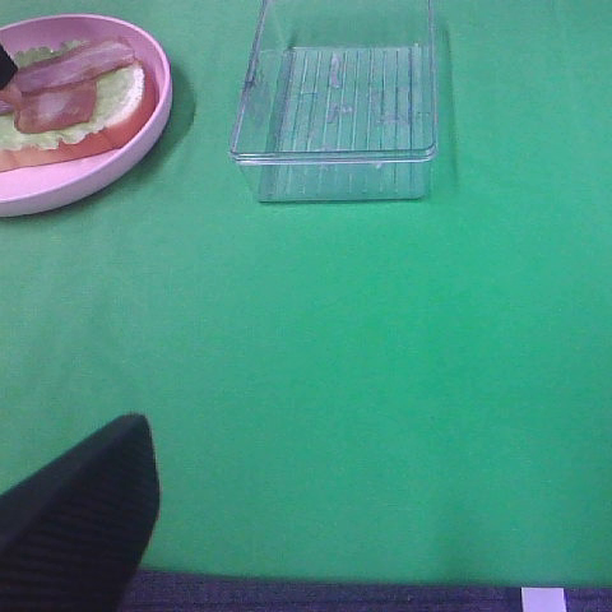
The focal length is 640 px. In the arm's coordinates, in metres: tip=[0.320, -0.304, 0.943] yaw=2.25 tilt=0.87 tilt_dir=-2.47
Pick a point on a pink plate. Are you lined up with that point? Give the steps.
Pink plate: pixel (43, 188)
Spot straight below the gripper: (375, 563)
Offset right in the image ≈ -0.230 m
Offset up in the image ≈ 0.246 m
Image right, in the arm's axes = (cos(yaw), sin(yaw)) = (cos(2.25), sin(2.25)) = (-0.628, 0.778)
Image up, in the arm's axes = (-sin(yaw), cos(yaw)) = (-0.778, -0.628)
Move = offset right × image right + offset up × image up = -0.230 × (-0.628, 0.778) + 0.246 × (-0.778, -0.628) = (-0.047, -0.333) m
Target = tip + move = (0.320, -0.304) + (-0.047, -0.333) = (0.273, -0.637) m
Distance to move = √((-0.047)² + (-0.333)²) = 0.336 m
Lined up (within 0.02 m)? 0.336 ≥ 0.02, so no
